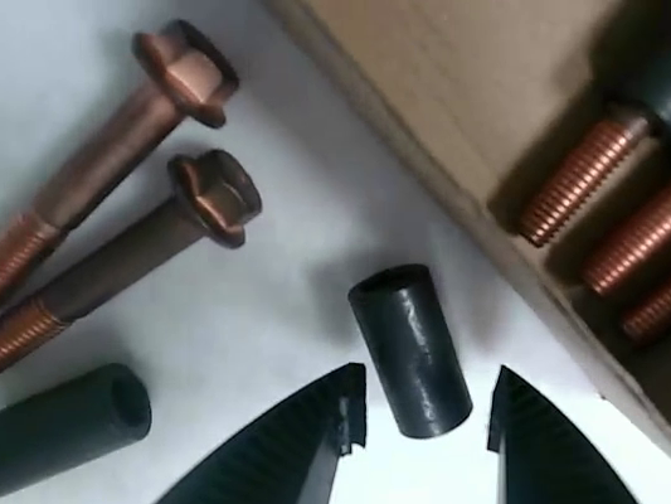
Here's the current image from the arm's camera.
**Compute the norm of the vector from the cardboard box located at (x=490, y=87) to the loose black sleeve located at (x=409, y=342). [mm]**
~55 mm

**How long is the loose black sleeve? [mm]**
It comes to about 38 mm.

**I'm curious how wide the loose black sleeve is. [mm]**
It measures about 18 mm.

